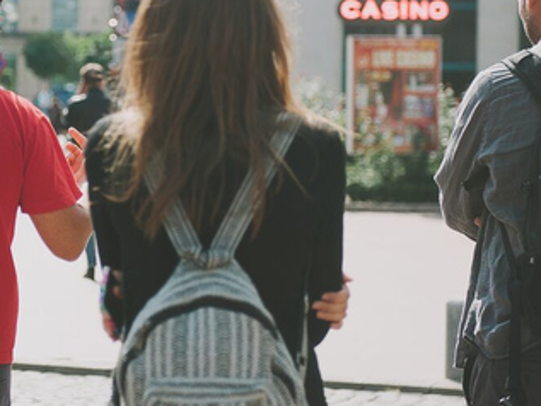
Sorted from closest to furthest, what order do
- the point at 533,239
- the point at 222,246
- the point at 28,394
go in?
1. the point at 222,246
2. the point at 533,239
3. the point at 28,394

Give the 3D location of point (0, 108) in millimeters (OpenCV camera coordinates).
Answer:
(-647, -226, 3726)

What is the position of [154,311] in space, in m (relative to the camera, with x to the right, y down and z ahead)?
(-0.19, 0.18, 2.57)

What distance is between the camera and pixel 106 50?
51.5 meters

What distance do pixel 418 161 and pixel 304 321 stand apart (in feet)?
72.0

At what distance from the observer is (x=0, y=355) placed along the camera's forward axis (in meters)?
3.70

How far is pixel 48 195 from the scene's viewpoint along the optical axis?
3.77 metres

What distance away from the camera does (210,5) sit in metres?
2.68

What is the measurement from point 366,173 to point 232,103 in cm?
2184

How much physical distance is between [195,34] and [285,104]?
0.21 metres

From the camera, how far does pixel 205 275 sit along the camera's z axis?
8.55 feet

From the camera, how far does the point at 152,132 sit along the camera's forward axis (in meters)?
2.69

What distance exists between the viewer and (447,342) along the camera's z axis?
8783mm

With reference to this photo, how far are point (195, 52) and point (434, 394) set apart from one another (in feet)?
20.0

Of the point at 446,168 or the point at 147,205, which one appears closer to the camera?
the point at 147,205

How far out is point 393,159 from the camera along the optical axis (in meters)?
24.6

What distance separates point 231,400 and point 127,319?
0.31 m

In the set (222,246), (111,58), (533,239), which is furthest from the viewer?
(111,58)

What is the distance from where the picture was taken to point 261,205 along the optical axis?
2.64 metres

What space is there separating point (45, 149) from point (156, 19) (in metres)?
1.12

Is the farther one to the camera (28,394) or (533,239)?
(28,394)

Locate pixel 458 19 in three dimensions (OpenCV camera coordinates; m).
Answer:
(3.75, -3.68, 31.65)

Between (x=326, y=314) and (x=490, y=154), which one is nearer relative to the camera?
(x=326, y=314)
